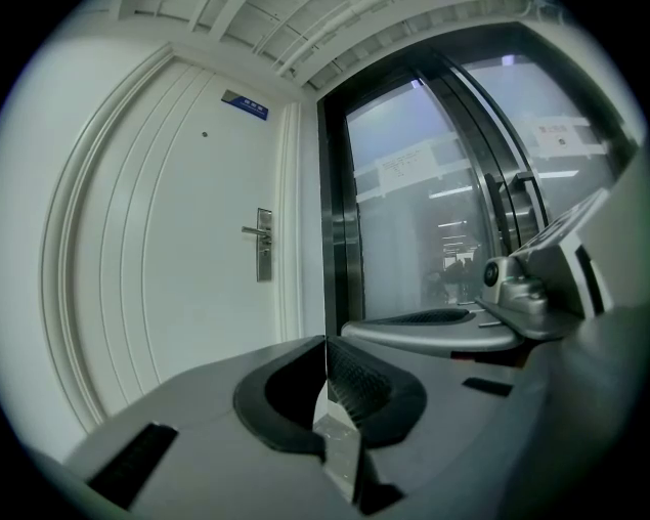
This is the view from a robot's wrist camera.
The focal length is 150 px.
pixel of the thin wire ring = no thin wire ring in view
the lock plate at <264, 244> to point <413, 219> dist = 0.712 m
